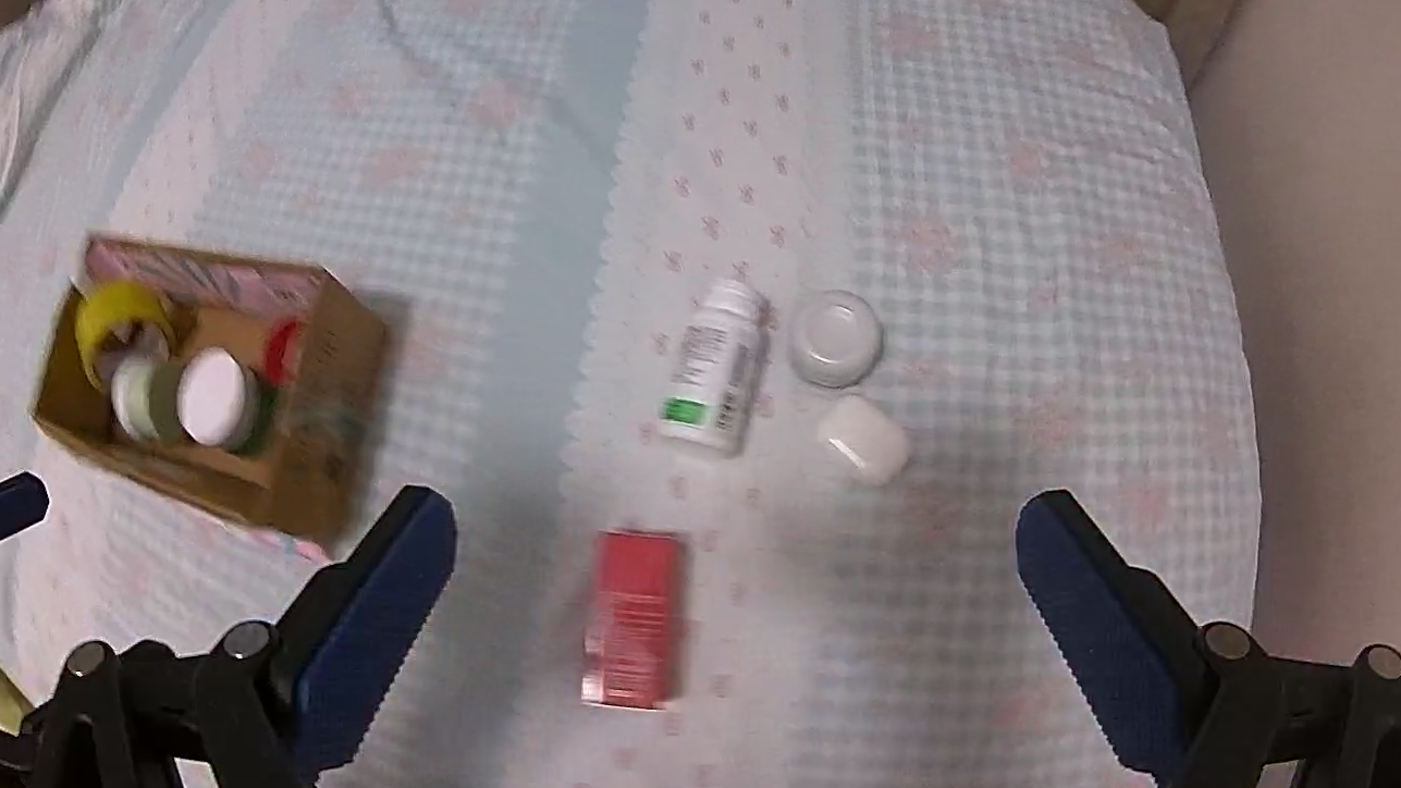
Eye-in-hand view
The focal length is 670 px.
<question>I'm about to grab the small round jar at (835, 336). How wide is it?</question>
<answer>0.056 m</answer>
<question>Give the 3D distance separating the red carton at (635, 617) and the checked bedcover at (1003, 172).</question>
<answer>0.406 m</answer>
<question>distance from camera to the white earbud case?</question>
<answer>0.405 m</answer>
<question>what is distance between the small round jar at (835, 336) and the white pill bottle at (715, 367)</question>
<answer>0.074 m</answer>
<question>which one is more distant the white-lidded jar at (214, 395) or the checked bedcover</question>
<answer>the checked bedcover</answer>
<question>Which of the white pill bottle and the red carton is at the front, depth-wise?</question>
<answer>the red carton</answer>
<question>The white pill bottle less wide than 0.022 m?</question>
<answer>no</answer>
